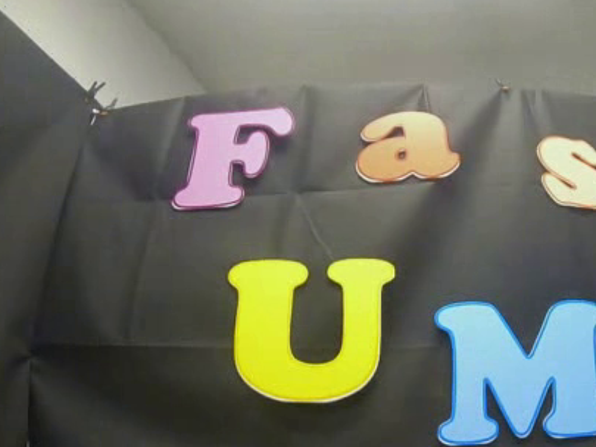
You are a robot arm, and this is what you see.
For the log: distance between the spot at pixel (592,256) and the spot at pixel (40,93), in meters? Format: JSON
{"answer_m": 1.313}
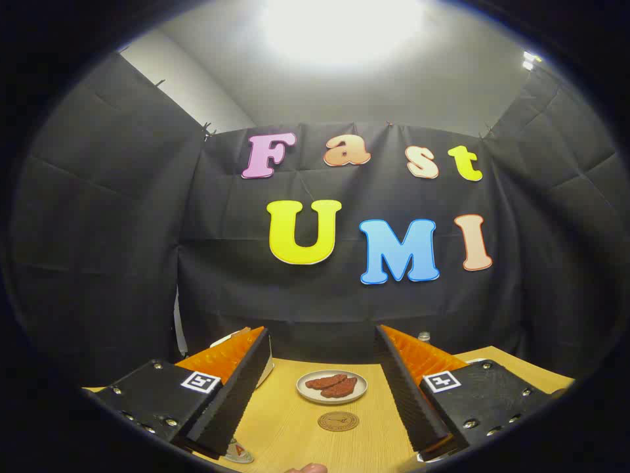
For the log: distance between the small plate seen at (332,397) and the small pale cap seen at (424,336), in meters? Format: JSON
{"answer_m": 0.297}
